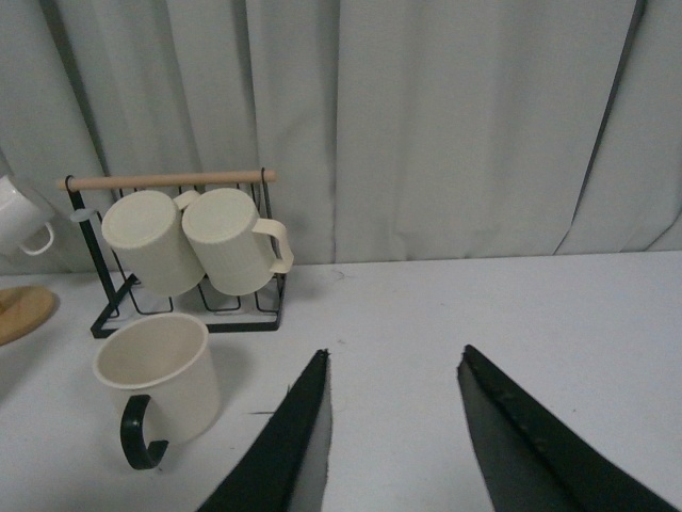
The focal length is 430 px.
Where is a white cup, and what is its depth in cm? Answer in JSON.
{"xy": [27, 212], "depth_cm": 48.1}
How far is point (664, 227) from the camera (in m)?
0.612
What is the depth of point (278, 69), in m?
0.459
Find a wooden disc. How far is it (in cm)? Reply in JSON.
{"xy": [27, 306], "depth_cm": 54.8}
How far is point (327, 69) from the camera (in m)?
0.469
